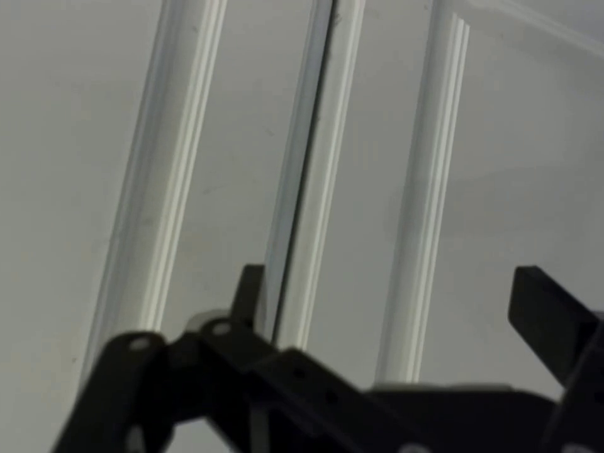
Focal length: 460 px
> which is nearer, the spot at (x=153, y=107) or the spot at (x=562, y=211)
The nearer one is the spot at (x=153, y=107).
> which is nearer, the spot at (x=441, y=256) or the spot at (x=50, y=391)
The nearer one is the spot at (x=50, y=391).
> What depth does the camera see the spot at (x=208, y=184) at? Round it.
Its depth is about 9 in.
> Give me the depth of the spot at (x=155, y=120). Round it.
9 in, roughly.
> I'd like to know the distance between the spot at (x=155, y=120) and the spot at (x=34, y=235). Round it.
My estimate is 3 in.
